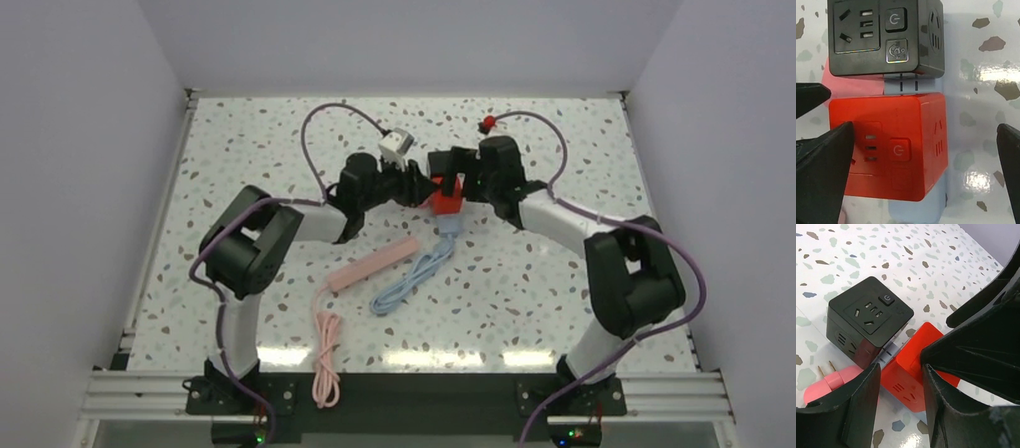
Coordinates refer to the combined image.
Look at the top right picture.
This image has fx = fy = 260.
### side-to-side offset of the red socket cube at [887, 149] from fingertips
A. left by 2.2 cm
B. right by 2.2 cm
A

